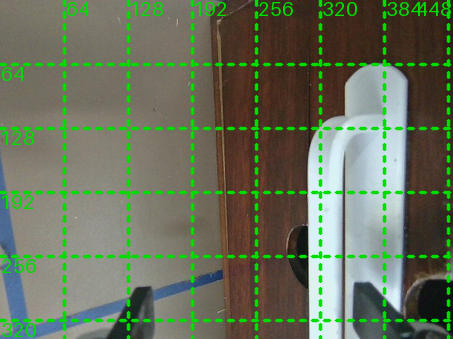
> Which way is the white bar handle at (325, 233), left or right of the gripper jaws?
right
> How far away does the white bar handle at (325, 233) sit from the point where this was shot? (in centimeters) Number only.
13.7
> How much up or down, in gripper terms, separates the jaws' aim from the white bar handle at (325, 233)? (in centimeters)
up: 3.4
